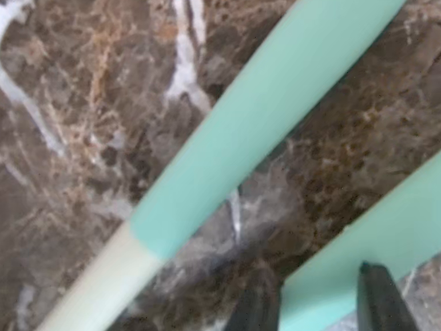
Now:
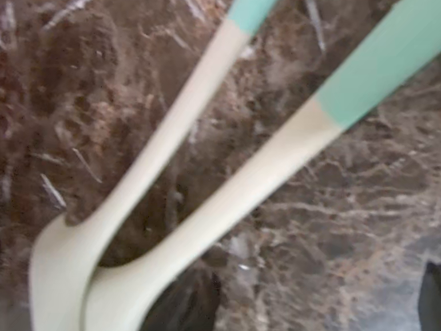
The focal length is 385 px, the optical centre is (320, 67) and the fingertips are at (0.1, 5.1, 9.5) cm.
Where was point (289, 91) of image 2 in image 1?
[184, 272]
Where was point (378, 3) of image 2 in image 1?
[315, 195]
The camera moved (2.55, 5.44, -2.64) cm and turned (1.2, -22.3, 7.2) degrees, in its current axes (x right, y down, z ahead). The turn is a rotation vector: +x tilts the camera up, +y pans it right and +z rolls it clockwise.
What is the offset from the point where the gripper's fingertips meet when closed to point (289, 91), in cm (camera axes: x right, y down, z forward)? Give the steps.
Match in image 1: (184, 272)
Lens distortion: small
Without the rotation = (184, 272) rotated by (-1.2, 22.3, -7.2) degrees = (364, 279)
Parallax in y = 279 − 91 = 188 px
Pixels from centre = 279 − 67 = 212 px
Depth = (focal length × move down − pixels from centre × move ahead) ÷ parallax = (385 × 5.44 − 212 × (-2.64)) ÷ 188 = (2094.4 − (-559.68)) ÷ 188 = 2654.08 ÷ 188 = 14.1 cm
Right of the camera = (x − centre x) × depth ÷ focal length = (289 − 320) × 14.1 ÷ 385 = -1.1 cm
Down from the camera = (y − centre y) × depth ÷ focal length = (91 − 67) × 14.1 ÷ 385 = 0.9 cm
From the fingertips = (right, down, depth) − fingertips = (-1.1, 0.9, 14.1) − (0.1, 5.1, 9.5) = (-1.2, -4.2, 4.6) cm
Is that point where the fingertips would close? no
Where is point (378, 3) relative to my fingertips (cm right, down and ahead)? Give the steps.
Match in image 1: (315, 195)
Lens distortion: small
Without the rotation = (315, 195) rotated by (-1.2, 22.3, -7.2) degrees = (491, 205)
Parallax in y = 205 − 3 = 202 px
Pixels from centre = 205 − 67 = 138 px
Depth = (focal length × move down − pixels from centre × move ahead) ÷ parallax = (385 × 5.44 − 138 × (-2.64)) ÷ 202 = (2094.4 − (-364.32)) ÷ 202 = 2458.72 ÷ 202 = 12.2 cm
Right of the camera = (x − centre x) × depth ÷ focal length = (378 − 320) × 12.2 ÷ 385 = 1.8 cm
Down from the camera = (y − centre y) × depth ÷ focal length = (3 − 67) × 12.2 ÷ 385 = -2.0 cm
From the fingertips = (right, down, depth) − fingertips = (1.8, -2.0, 12.2) − (0.1, 5.1, 9.5) = (1.7, -7.1, 2.7) cm
Is that point where the fingertips would close? no
